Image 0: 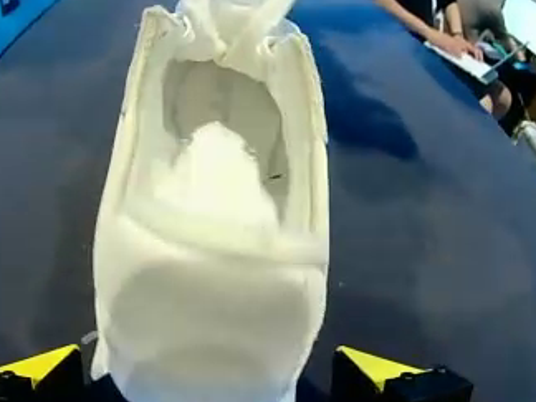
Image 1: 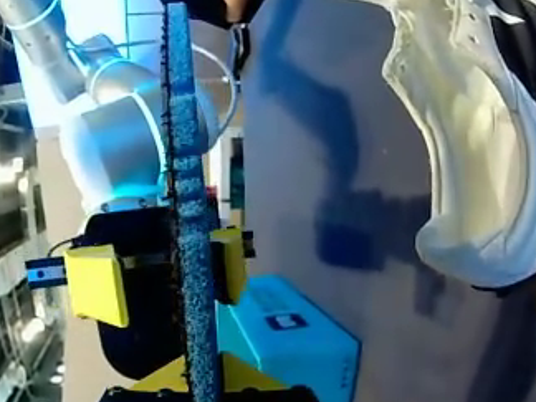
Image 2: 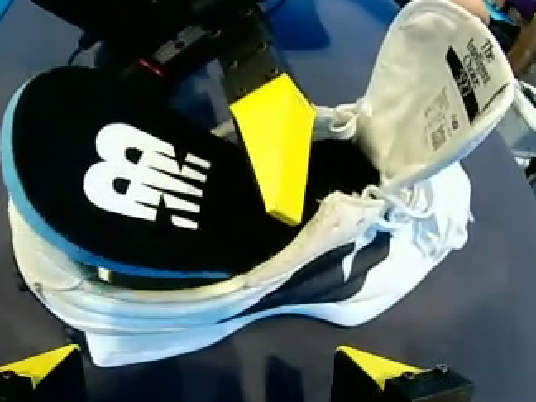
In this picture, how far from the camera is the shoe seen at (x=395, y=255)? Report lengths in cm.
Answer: 18.6 centimetres
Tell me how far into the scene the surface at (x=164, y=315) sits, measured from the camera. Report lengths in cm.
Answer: 12.2 centimetres
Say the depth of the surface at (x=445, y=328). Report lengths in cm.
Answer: 22.7 centimetres
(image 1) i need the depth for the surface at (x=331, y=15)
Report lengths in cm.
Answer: 46.1 centimetres
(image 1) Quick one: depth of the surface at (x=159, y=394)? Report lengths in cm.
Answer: 7.5 centimetres
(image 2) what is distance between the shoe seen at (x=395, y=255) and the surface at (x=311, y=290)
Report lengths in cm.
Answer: 6.0 centimetres
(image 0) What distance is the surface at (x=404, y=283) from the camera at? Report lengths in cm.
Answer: 20.0 centimetres
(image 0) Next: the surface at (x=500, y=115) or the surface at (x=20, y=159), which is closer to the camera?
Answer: the surface at (x=20, y=159)
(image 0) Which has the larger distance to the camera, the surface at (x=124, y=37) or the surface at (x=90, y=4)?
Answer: the surface at (x=90, y=4)
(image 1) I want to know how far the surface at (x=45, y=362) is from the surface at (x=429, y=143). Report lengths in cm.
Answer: 723.2 centimetres
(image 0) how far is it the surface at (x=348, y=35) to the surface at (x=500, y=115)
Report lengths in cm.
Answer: 103.3 centimetres
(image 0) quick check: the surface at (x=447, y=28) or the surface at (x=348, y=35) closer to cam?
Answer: the surface at (x=348, y=35)
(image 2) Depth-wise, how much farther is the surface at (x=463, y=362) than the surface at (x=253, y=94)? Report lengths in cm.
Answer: 10.0 centimetres
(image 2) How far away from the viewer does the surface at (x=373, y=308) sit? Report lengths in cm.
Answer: 20.7 centimetres
